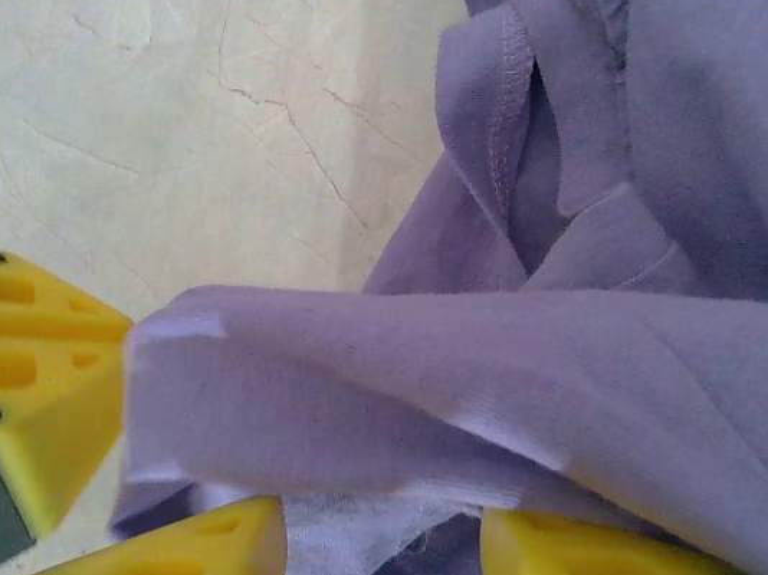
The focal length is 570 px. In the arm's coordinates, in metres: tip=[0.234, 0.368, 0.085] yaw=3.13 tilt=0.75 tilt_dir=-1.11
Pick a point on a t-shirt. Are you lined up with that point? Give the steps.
T-shirt: pixel (495, 381)
Spot straight below the gripper: (480, 481)
Gap right in the image ~ 0.024 m
Gap up in the image ~ 0.021 m
Image right, in the arm's axes = (cos(yaw), sin(yaw)) = (cos(3.13), sin(3.13)) = (-1.000, 0.012)
Image up, in the arm's axes = (-sin(yaw), cos(yaw)) = (-0.012, -1.000)
Move = gap right * image right + gap up * image up = 0.024 * (-1.000, 0.012) + 0.021 * (-0.012, -1.000) = (-0.024, -0.021) m
New position = tip + move = (0.234, 0.368) + (-0.024, -0.021) = (0.210, 0.347) m
Distance to move = sqrt((-0.024)**2 + (-0.021)**2) = 0.032 m
Lined up (within 0.02 m)? 0.032 >= 0.02, so no
